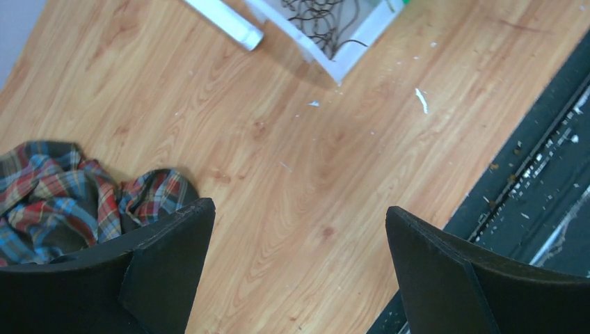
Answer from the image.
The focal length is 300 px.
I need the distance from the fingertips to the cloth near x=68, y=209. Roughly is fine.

From the fingertips, the distance to the cloth comes to 40 cm.

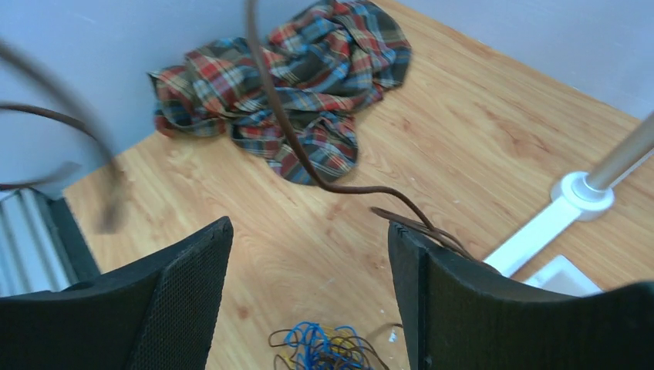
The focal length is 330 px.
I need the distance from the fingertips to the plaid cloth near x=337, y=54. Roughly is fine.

From the fingertips, the distance to the plaid cloth comes to 42 cm.

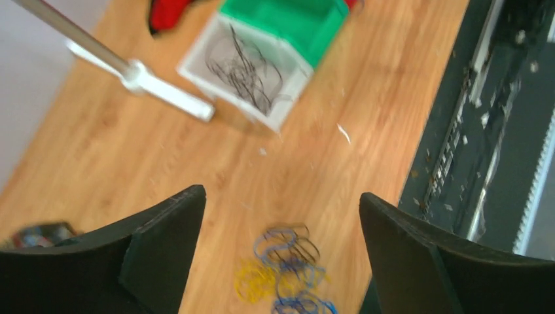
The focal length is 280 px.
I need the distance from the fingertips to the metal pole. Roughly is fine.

From the fingertips, the distance to the metal pole comes to 44 cm.

